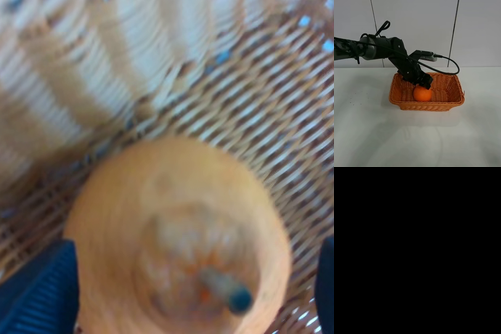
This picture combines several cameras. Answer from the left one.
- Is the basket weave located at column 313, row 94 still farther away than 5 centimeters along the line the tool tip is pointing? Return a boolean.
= true
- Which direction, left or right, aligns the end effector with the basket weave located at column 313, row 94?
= right
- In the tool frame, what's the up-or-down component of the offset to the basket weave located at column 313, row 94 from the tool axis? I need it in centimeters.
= up by 3.1
